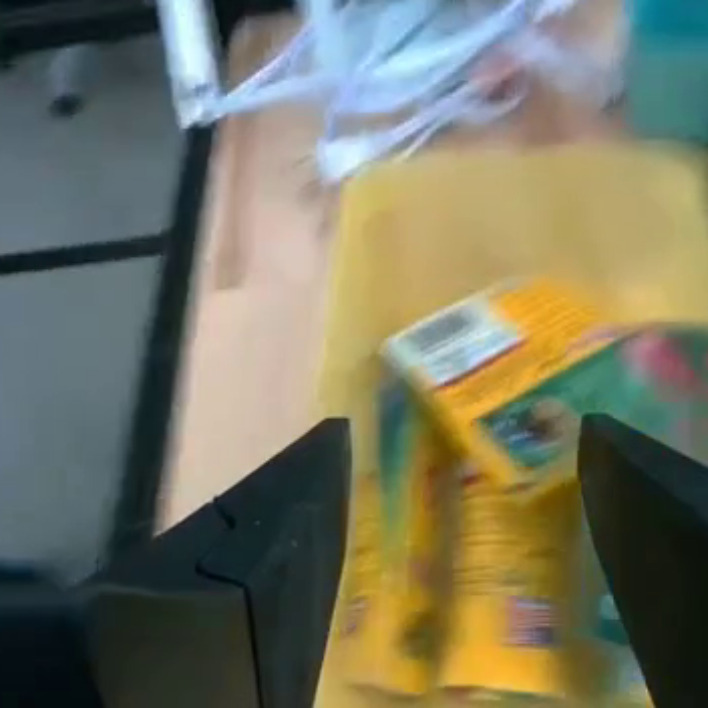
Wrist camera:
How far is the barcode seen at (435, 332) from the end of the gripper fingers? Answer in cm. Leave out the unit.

14

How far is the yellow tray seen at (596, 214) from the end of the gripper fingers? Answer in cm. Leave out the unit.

17

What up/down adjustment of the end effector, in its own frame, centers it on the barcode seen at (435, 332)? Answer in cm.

down: 3

